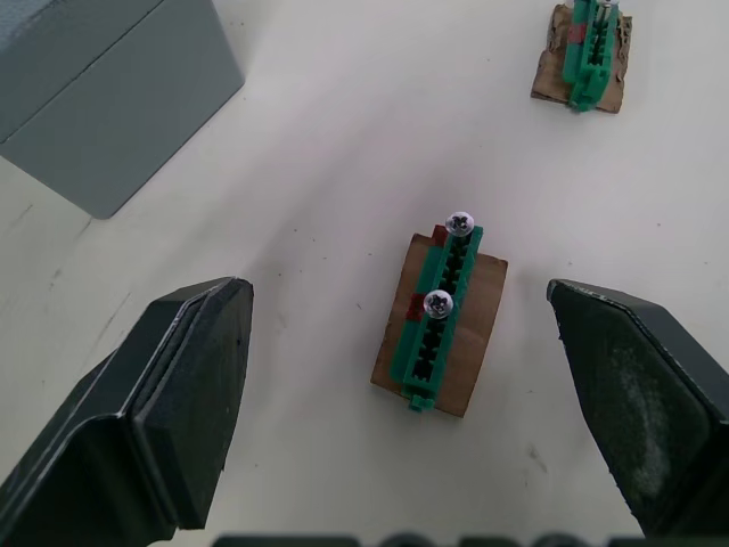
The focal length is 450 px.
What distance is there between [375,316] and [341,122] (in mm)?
66

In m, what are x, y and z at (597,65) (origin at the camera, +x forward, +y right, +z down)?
(0.130, 0.068, -0.061)

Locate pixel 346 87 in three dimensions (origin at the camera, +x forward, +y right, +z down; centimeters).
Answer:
(15.0, -0.6, -6.2)

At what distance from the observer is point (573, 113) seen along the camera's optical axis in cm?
13.8

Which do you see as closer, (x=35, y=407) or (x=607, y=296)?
(x=607, y=296)

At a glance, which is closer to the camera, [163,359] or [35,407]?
[163,359]

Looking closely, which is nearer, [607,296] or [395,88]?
[607,296]

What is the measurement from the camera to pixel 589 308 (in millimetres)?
86

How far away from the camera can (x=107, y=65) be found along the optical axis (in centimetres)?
11.4

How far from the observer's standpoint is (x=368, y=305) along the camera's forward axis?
124mm

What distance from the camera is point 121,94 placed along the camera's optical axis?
0.12 m

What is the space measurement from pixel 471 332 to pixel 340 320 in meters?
0.04

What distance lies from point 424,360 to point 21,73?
0.11 m

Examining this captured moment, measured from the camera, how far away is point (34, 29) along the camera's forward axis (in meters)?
0.10

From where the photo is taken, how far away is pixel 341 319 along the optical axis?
0.405ft

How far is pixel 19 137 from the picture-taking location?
0.11 m

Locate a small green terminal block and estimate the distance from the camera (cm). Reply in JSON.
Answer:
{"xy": [443, 316], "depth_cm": 10.6}

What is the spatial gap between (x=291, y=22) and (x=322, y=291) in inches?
4.13
